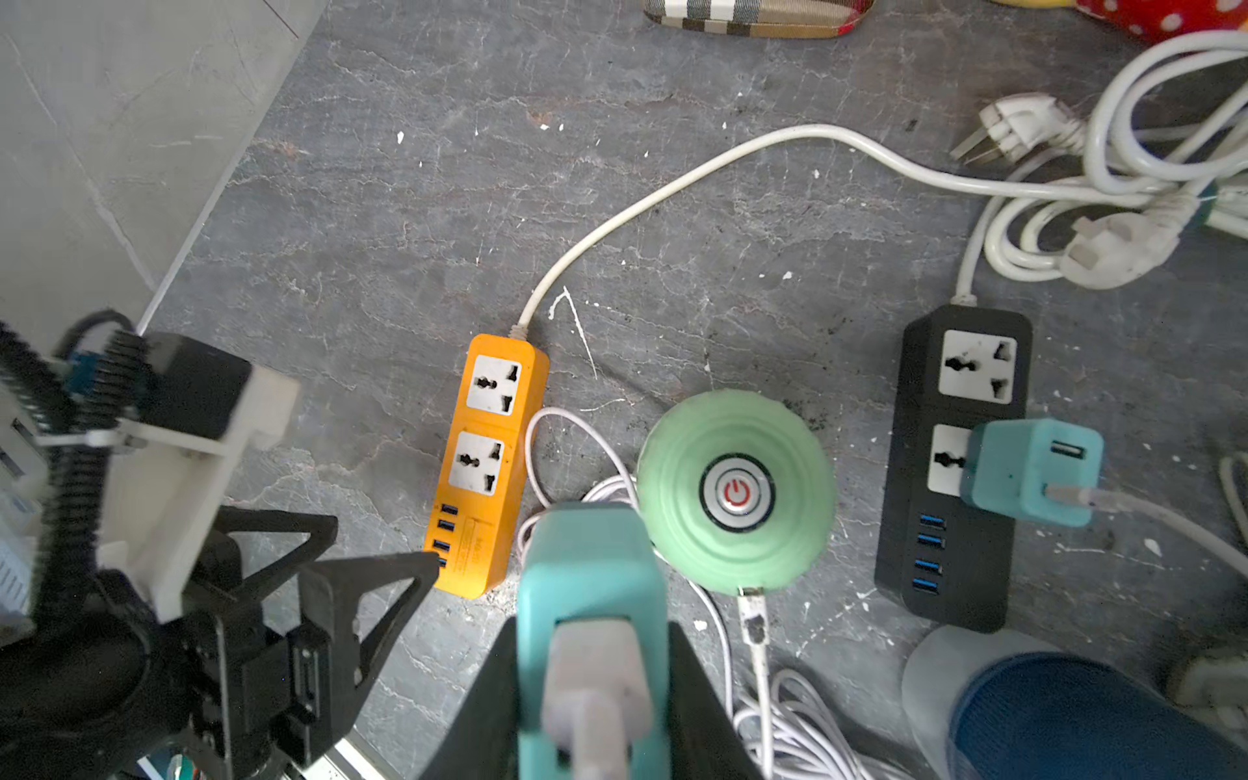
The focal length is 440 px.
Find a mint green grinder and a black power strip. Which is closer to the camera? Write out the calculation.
Mint green grinder: pixel (734, 469), depth ≈ 17.7 cm
Black power strip: pixel (946, 545), depth ≈ 22.8 cm
Compare the depths: 17.7 < 22.8
Closer to the camera: mint green grinder
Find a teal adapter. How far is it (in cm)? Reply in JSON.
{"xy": [1024, 456], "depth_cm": 19.0}
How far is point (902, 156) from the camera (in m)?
0.287
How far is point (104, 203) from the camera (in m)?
0.401
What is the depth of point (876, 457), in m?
0.267
